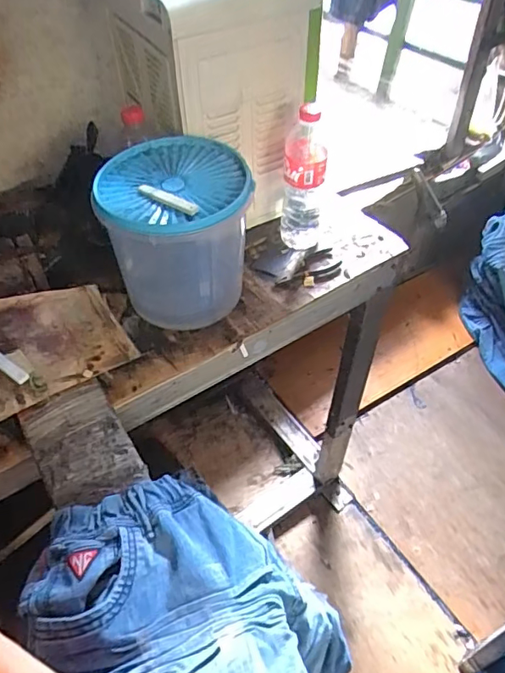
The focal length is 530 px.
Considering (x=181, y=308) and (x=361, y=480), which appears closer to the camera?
(x=181, y=308)

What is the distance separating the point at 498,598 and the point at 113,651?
1211 millimetres

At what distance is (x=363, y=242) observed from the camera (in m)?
0.872

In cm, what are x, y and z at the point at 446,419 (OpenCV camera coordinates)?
(60.8, 26.1, 165.0)

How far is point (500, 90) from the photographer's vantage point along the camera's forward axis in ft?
5.923

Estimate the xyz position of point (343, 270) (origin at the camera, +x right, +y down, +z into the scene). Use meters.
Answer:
(0.142, -0.103, 0.825)

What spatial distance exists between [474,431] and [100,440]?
136.7 cm

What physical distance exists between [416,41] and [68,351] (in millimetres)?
1949

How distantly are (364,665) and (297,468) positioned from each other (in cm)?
48.2

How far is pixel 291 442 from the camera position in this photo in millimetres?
1494

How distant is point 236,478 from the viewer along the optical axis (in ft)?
4.757

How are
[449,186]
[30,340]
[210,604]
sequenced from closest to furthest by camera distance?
[210,604] → [30,340] → [449,186]

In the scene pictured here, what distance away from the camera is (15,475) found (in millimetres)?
633

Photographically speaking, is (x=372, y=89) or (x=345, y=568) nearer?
(x=345, y=568)

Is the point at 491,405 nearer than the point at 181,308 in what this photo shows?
No

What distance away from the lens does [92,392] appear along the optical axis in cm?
60.8

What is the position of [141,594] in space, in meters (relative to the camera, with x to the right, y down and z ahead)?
(-0.095, 0.221, 0.453)

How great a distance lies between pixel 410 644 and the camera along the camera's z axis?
1.253 m

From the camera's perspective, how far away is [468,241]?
207.0cm

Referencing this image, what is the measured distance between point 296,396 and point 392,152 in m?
0.886

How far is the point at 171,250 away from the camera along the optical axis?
0.727 metres

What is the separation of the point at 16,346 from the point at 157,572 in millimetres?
328

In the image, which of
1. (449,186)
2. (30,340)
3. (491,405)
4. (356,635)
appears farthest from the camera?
(449,186)
